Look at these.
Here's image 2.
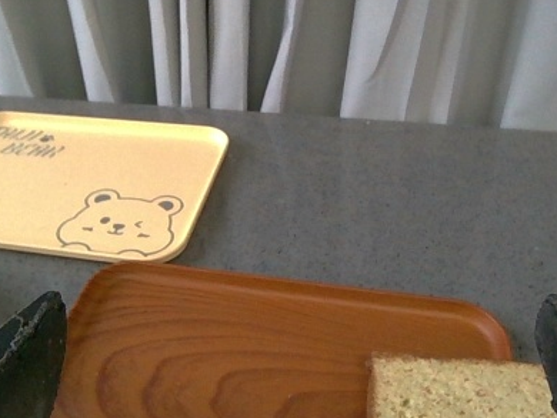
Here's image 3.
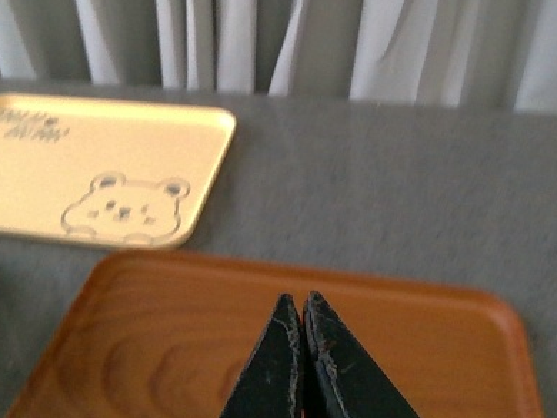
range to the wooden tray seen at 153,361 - 37.2 cm
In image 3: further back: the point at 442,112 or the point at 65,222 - the point at 442,112
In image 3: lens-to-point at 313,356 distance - 8.5 cm
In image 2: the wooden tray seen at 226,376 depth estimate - 38.0 cm
